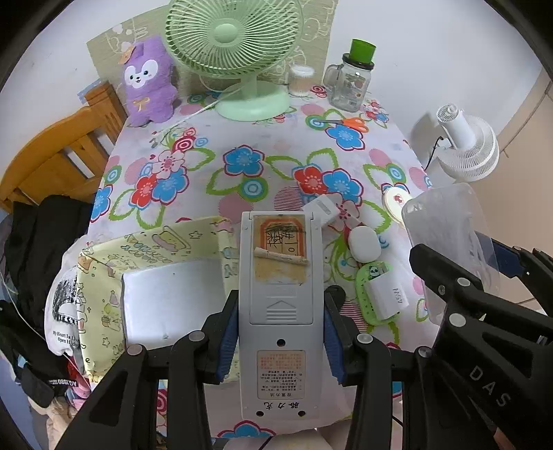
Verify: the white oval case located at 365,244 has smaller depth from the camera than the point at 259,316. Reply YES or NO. NO
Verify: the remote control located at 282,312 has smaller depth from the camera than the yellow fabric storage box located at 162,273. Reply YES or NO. YES
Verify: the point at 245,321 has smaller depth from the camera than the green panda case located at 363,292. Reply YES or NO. YES
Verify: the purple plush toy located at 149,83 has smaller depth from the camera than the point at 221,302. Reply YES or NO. NO
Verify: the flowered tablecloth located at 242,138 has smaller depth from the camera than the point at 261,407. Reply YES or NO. NO
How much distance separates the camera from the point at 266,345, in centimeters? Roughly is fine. 10 centimeters
